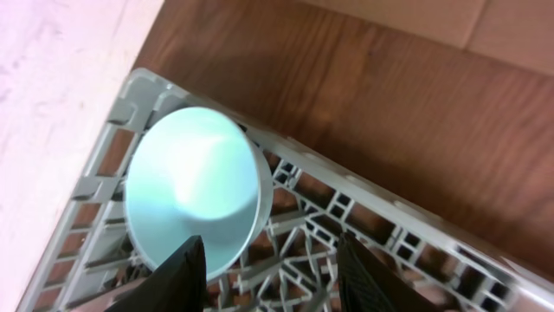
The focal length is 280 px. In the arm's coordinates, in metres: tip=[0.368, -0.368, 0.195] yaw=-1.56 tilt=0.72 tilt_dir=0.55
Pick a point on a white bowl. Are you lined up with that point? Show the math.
White bowl: at (199, 185)
Where the gripper would land, going straight down: (358, 223)
Gap right in the image ≈ -0.121 m
Gap up in the image ≈ 0.034 m
Image right, in the arm's axes = (cos(yaw), sin(yaw)) = (cos(-1.56), sin(-1.56)) = (0.011, -1.000)
Image up, in the arm's axes = (-sin(yaw), cos(yaw)) = (1.000, 0.011)
Move = gap right × image right + gap up × image up = -0.121 × (0.011, -1.000) + 0.034 × (1.000, 0.011) = (0.033, 0.121) m
Target = tip + move = (0.368, -0.368) + (0.033, 0.121) = (0.401, -0.247) m
Length of the move = √(0.033² + 0.121²) = 0.125 m
Lined up (within 0.02 m)? 0.125 ≥ 0.02, so no
